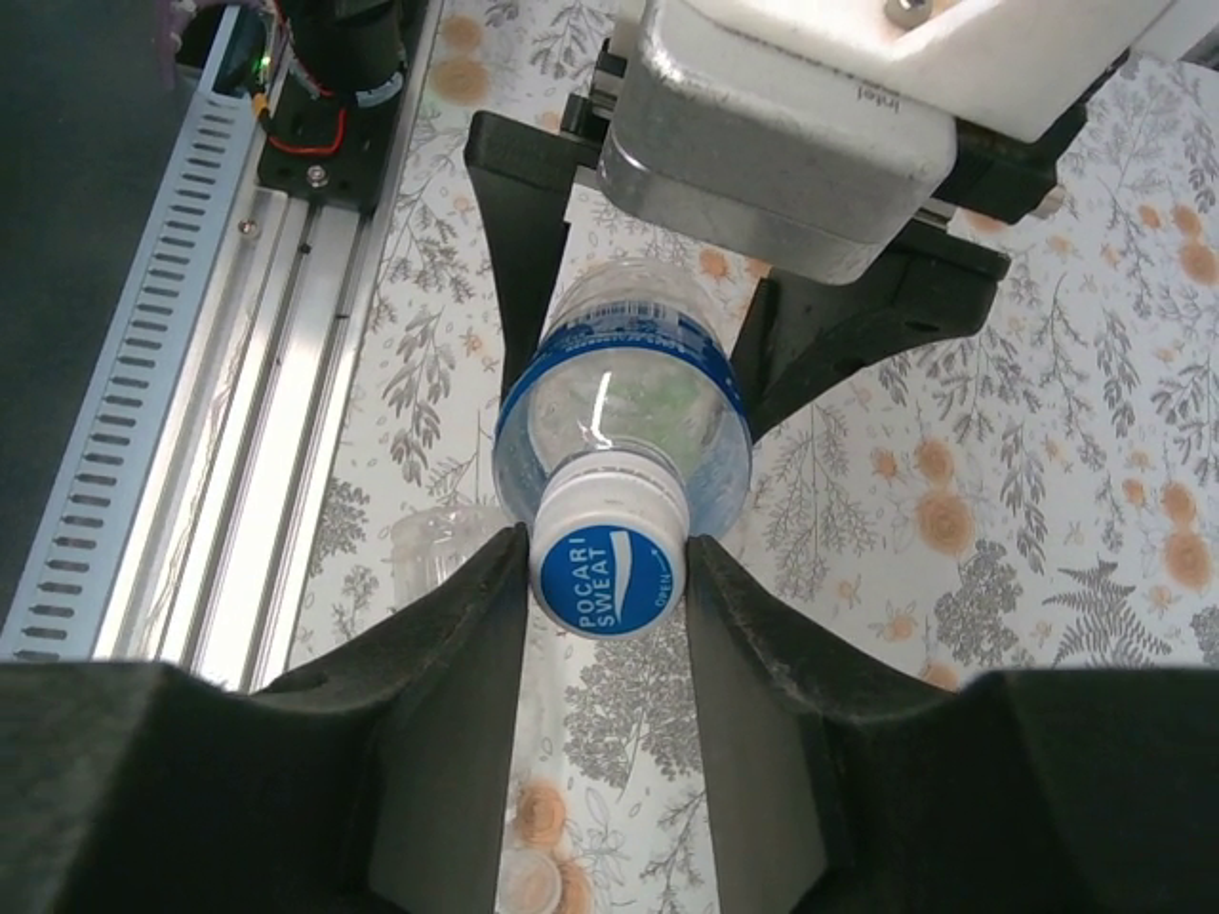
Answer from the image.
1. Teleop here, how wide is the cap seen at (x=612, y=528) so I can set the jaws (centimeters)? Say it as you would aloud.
Three centimetres
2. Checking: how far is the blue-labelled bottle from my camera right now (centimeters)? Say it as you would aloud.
Fifteen centimetres
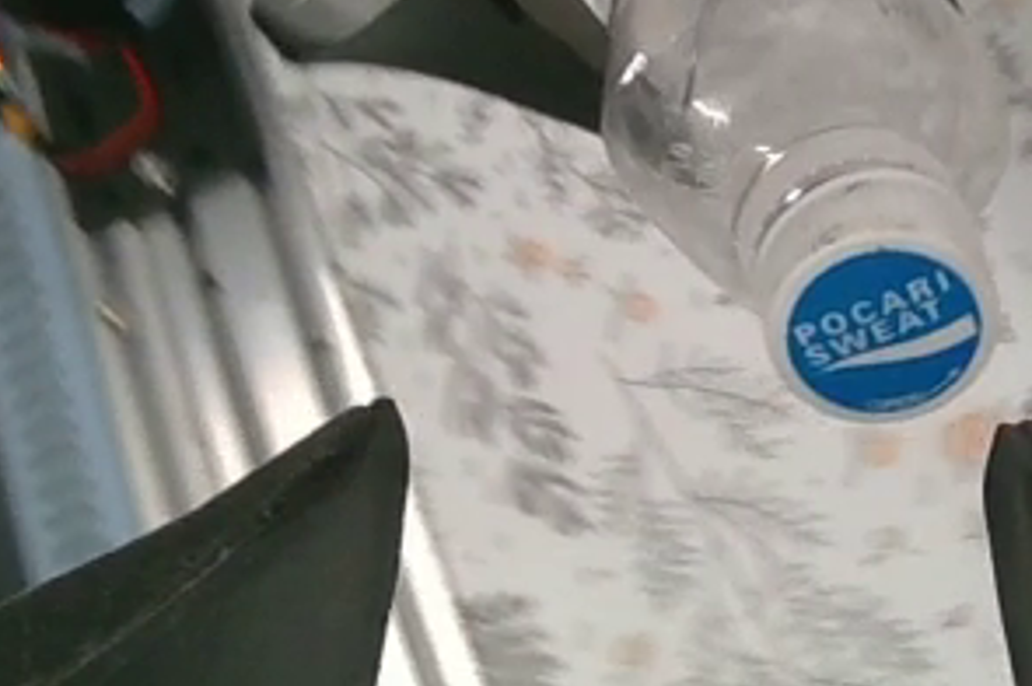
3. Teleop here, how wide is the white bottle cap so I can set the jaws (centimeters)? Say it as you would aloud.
Three centimetres
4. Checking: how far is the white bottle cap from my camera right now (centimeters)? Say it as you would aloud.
Seventeen centimetres
